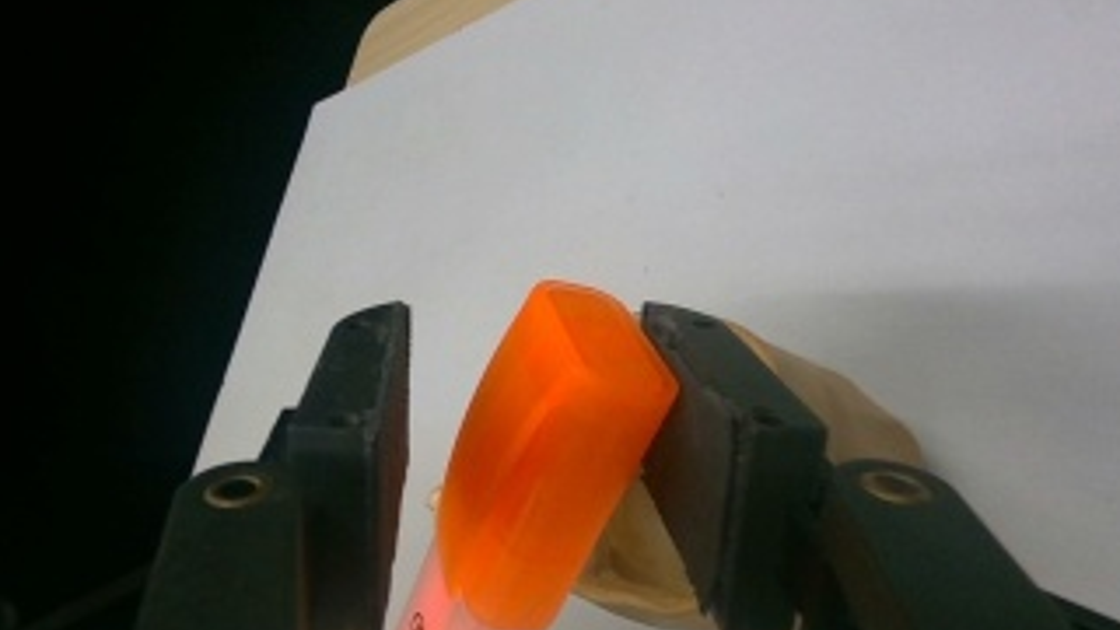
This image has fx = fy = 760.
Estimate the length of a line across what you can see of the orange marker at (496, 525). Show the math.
Physical size ≈ 1.8 cm
Opposite edges: (441, 498), (579, 567)
Size in pixels = √((579 - 441)² + (567 - 498)²) = 154 px
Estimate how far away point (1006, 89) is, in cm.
20.6
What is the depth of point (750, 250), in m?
0.254
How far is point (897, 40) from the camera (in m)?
0.236
